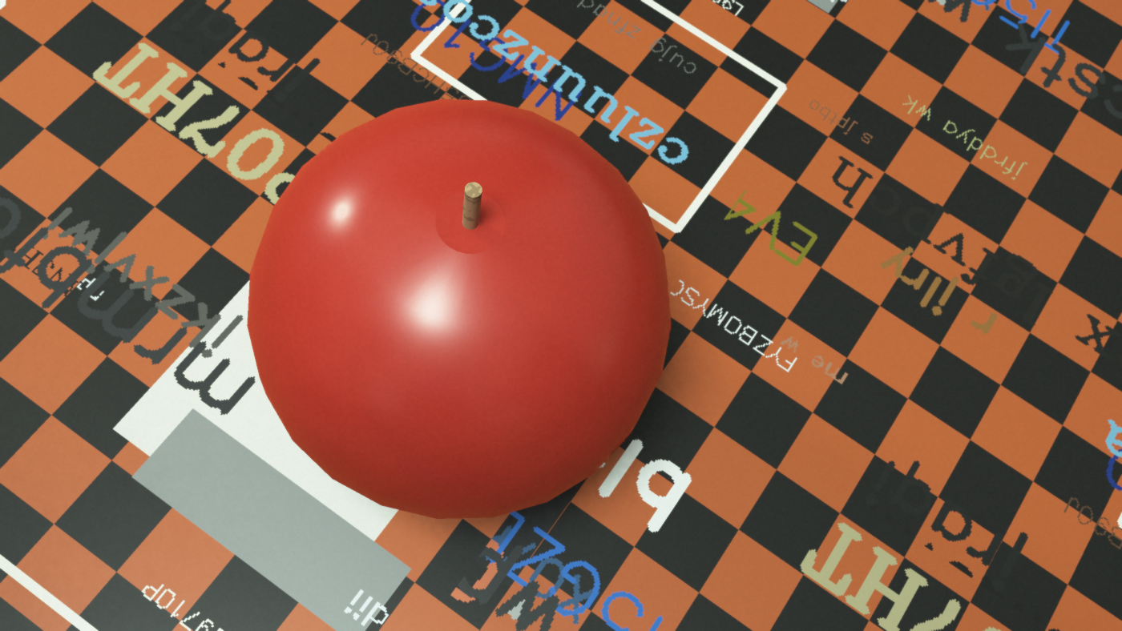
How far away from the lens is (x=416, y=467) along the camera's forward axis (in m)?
0.180

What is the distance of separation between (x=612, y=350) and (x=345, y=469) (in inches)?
1.86

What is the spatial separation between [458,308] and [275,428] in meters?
0.074

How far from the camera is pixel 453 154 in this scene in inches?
7.15

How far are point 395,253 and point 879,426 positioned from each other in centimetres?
11.9

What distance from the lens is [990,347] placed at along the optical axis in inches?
10.00

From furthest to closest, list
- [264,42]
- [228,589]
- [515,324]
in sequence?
[264,42] > [228,589] > [515,324]

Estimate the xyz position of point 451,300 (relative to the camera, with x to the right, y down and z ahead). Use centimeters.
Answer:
(-1.6, -0.2, 17.2)

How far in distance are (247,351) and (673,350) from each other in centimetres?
8.7

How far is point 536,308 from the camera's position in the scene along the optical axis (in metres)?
0.174

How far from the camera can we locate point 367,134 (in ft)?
0.619

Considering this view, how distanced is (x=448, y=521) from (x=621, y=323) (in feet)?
0.216

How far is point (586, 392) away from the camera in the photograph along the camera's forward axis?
180mm

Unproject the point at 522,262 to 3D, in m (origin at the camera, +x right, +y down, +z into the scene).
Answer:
(-0.006, -0.008, 0.175)

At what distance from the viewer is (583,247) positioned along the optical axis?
180 millimetres

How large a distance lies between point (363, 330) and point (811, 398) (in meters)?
0.110

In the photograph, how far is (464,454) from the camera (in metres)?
0.178

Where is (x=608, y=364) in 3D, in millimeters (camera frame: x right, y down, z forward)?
(7, 8, 182)

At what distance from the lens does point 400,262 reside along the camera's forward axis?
173 millimetres

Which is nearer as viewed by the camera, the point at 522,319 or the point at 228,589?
the point at 522,319

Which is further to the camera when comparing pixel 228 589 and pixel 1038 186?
pixel 1038 186

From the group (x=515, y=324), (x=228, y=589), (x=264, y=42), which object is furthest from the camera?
(x=264, y=42)

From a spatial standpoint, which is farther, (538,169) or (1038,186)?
(1038,186)
